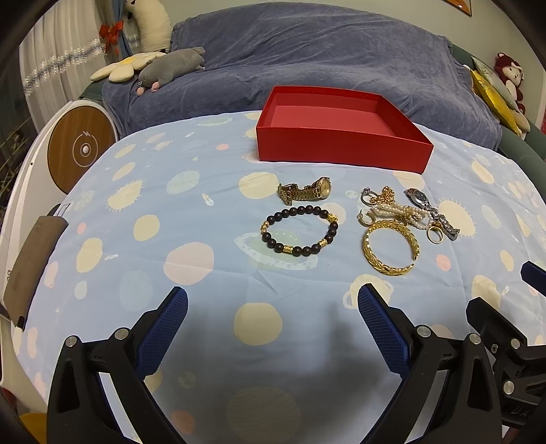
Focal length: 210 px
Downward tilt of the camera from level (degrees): 49°
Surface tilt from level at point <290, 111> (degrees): 2°
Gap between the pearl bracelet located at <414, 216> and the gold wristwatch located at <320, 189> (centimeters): 5 cm
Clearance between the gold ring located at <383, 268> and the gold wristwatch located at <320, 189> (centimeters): 6 cm
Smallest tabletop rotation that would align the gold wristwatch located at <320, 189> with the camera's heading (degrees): 87°
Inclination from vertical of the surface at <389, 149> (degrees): 0°
